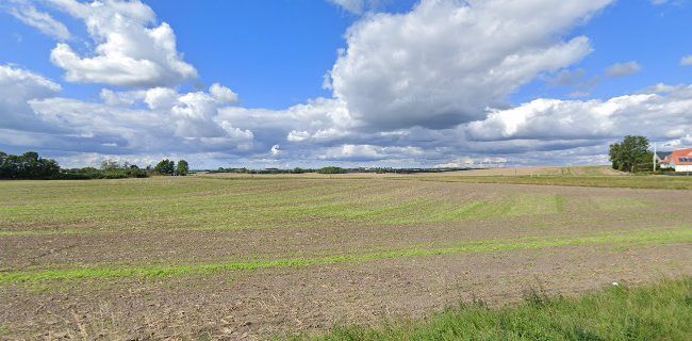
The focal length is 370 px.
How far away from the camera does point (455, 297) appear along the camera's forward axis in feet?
32.3

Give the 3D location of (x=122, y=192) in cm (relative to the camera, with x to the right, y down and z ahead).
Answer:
(-2931, 287, 4838)

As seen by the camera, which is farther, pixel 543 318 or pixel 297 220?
pixel 297 220

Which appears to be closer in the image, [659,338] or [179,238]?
[659,338]

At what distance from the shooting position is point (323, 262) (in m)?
14.4

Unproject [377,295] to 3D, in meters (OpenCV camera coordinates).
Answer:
(0.87, 3.47, 10.20)

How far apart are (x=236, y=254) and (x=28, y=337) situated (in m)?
8.60

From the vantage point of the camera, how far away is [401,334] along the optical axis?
6562mm

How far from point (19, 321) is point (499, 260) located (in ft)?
48.1

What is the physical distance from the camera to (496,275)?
1216 centimetres

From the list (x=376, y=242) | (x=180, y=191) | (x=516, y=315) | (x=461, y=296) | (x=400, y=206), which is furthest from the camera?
(x=180, y=191)

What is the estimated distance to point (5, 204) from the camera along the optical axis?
1357 inches

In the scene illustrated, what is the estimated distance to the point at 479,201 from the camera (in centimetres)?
4088

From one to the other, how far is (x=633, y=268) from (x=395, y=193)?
124 ft

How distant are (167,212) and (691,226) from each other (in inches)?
1462

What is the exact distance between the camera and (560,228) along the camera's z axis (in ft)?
77.3

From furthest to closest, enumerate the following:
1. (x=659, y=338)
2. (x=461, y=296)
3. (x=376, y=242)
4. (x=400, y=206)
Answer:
(x=400, y=206) → (x=376, y=242) → (x=461, y=296) → (x=659, y=338)

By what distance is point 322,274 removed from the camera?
496 inches

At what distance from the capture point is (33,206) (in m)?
32.4

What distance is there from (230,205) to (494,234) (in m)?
24.6

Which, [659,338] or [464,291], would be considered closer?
[659,338]

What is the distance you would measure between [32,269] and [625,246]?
23.9 m

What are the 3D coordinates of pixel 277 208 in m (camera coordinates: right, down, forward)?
(-6.35, 3.49, 34.03)
